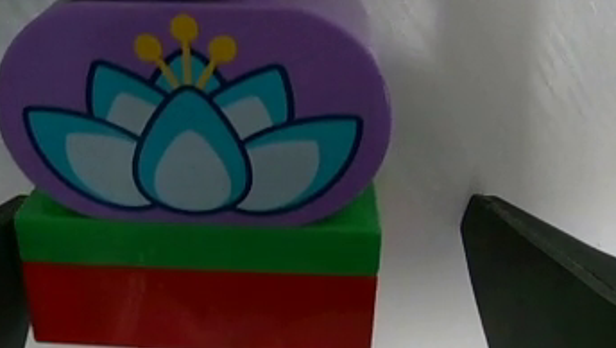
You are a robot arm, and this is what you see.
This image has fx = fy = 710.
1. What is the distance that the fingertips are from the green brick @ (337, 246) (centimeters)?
3.2 cm
